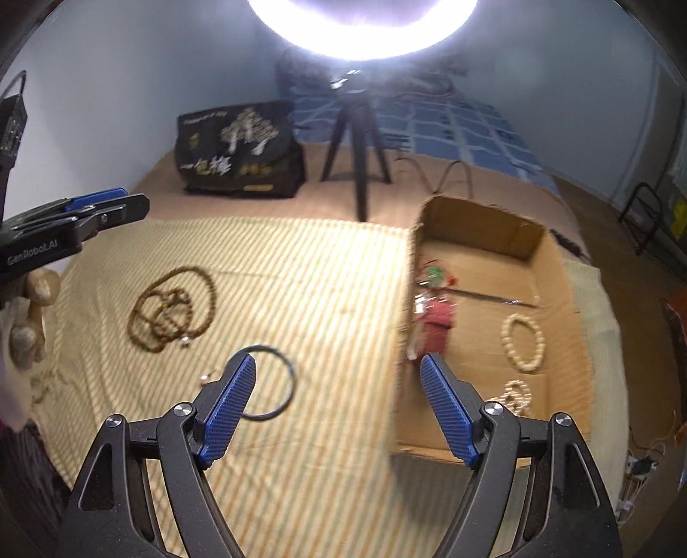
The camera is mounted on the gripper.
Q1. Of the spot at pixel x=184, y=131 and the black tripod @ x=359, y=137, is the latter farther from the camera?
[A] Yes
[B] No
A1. B

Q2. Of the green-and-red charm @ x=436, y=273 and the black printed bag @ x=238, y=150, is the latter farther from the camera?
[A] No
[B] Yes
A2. B

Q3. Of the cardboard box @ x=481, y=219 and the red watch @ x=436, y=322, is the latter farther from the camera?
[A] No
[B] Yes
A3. A

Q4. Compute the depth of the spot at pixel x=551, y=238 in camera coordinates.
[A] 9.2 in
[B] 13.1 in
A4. A

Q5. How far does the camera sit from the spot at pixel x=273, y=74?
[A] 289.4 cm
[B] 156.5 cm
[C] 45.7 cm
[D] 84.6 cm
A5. D

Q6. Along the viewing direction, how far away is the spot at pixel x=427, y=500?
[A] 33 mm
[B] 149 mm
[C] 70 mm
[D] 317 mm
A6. B

